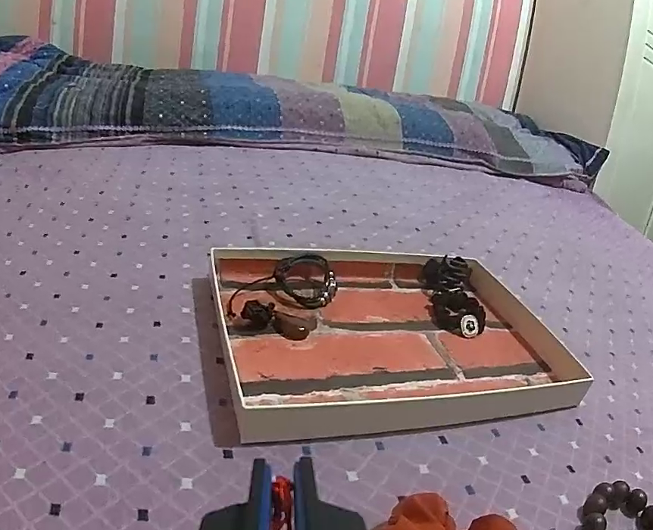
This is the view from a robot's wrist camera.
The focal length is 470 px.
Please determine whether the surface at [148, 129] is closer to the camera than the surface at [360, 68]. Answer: Yes
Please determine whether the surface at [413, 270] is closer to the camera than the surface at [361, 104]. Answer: Yes
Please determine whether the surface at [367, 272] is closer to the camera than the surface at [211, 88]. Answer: Yes
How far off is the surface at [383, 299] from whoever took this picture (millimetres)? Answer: 512 millimeters
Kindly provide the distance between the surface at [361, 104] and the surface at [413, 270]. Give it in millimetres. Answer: 773 millimeters
